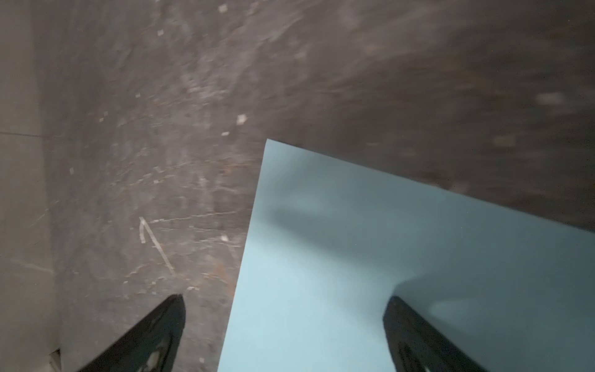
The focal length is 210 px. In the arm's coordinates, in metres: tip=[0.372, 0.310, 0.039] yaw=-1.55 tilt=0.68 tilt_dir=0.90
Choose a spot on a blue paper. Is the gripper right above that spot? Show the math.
Blue paper: at (356, 234)
Where the gripper would land: (307, 280)
Gap right in the image ≈ 0.027 m
Gap up in the image ≈ 0.028 m
Image right, in the arm's axes = (cos(yaw), sin(yaw)) = (cos(-1.55), sin(-1.55)) = (0.021, -1.000)
Image up, in the arm's axes = (-sin(yaw), cos(yaw)) = (1.000, 0.021)
Move = gap right × image right + gap up × image up = 0.027 × (0.021, -1.000) + 0.028 × (1.000, 0.021) = (0.029, -0.026) m
Goal = tip + move = (0.372, 0.310) + (0.029, -0.026) = (0.401, 0.284) m
Length of the move = √(0.029² + (-0.026)²) = 0.039 m
Lined up (within 0.02 m)? 0.039 ≥ 0.02, so no
